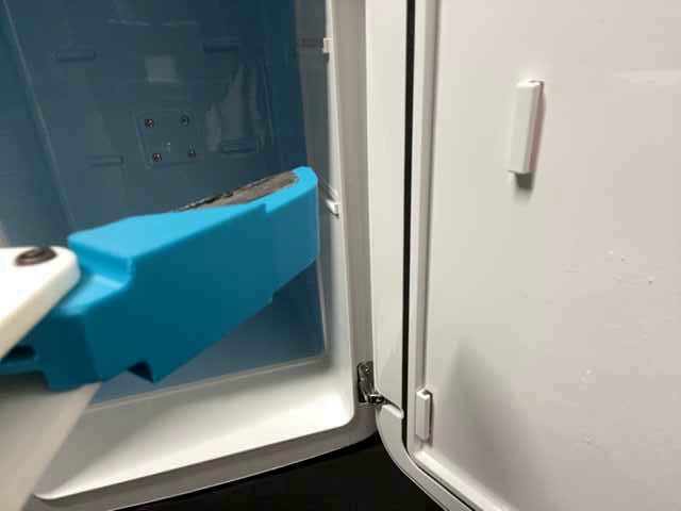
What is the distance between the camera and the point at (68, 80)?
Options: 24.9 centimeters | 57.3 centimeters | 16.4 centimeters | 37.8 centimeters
37.8 centimeters
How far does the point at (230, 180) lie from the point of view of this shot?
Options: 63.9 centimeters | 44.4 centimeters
44.4 centimeters
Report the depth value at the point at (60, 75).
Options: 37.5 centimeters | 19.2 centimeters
37.5 centimeters
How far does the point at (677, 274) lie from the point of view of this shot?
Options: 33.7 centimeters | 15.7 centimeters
15.7 centimeters
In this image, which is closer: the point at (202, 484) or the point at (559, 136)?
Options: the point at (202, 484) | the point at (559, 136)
the point at (559, 136)
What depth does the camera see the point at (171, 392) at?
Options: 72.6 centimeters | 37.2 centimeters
37.2 centimeters
